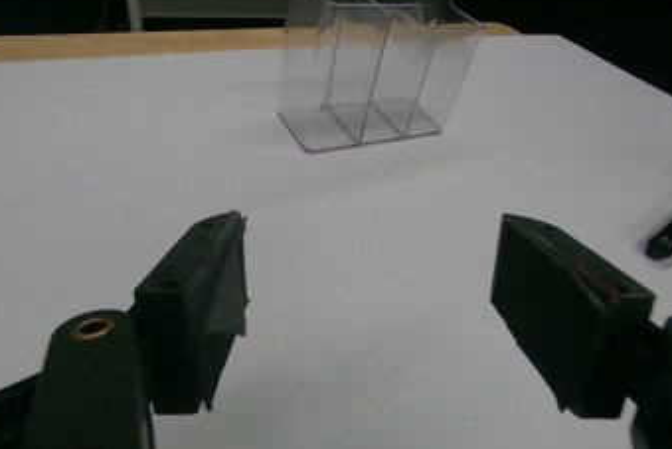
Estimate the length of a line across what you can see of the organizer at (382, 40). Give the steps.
True size ≈ 13.3 cm
Edges: (283, 69), (467, 69)
Apparent size = 467 - 283 = 184 px
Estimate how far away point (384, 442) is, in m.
0.171
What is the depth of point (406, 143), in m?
0.334
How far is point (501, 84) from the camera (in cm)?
45.2
